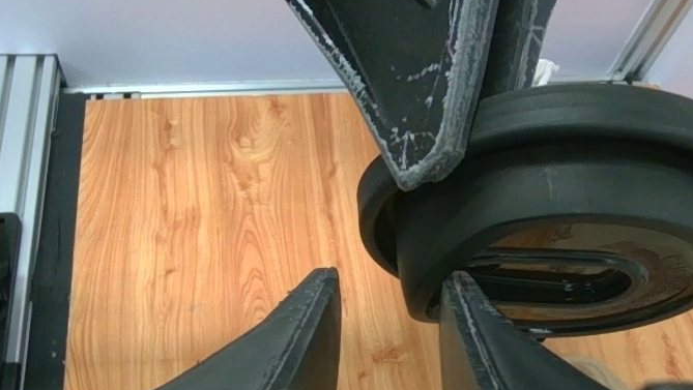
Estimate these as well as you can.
nearer the camera? the spot at pixel (492, 248) or the spot at pixel (365, 318) Answer: The spot at pixel (492, 248)
How far is the spot at pixel (492, 248) away from the spot at pixel (335, 58)? Round it. Answer: About 5 cm
In the actual world, the spot at pixel (41, 258) is how far from the spot at pixel (314, 235)? Round it. Answer: About 26 cm
